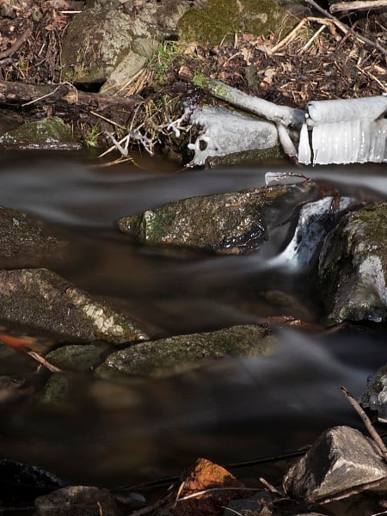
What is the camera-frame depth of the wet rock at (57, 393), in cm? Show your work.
Edges: (55, 373), (55, 410)
Actual size across the view ~ 20.6 cm
Size in pixels = 410 - 373 = 37 px
Focal length ~ 680 px
Distance from the camera = focal length * actual size / size in pixels = 680 * 20.6 / 37 = 378.6 cm
